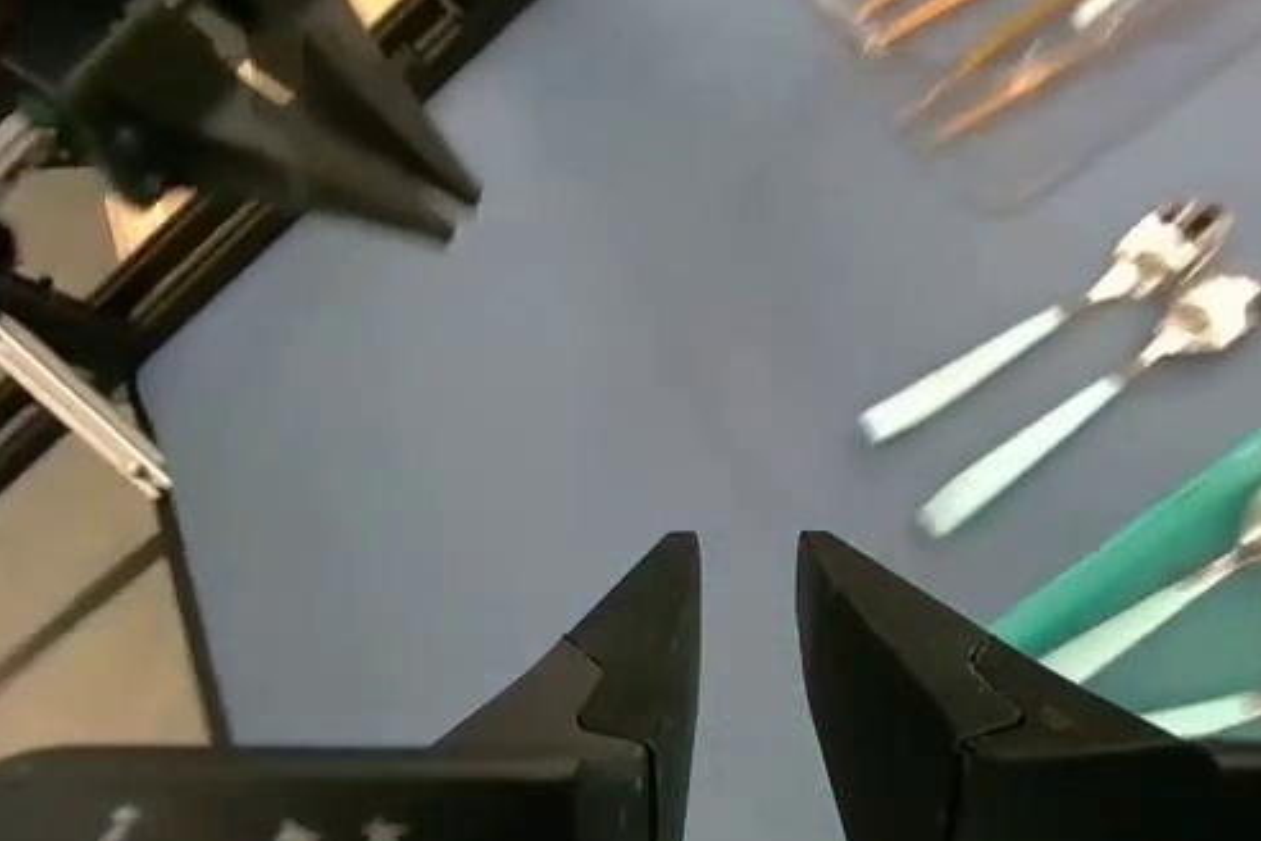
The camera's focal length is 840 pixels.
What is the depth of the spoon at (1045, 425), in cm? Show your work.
Actual size ≈ 15.3 cm
Endpoints: (918, 511), (1259, 283)
Size in pixels = √((1259 − 918)² + (511 − 283)²) = 410 px
Distance = focal length × actual size / size in pixels = 840 × 15.3 / 410 = 31.3 cm
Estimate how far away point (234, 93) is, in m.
0.18
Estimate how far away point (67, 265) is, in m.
0.58
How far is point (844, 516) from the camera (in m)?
0.35
